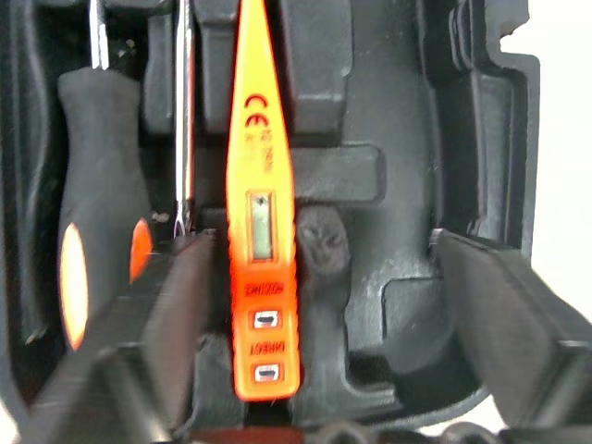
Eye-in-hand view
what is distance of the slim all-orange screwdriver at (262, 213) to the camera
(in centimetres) 9.4 centimeters
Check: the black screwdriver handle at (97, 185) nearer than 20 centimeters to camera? yes
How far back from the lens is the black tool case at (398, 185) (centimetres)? 12.2 centimeters
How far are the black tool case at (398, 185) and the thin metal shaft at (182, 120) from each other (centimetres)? 7.1 centimeters
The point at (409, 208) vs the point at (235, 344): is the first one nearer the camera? no
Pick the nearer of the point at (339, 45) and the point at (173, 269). the point at (173, 269)
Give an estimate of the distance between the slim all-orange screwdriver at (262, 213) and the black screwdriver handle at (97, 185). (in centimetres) 4.2 centimeters
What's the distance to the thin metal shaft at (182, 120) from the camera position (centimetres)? 9.7 centimeters
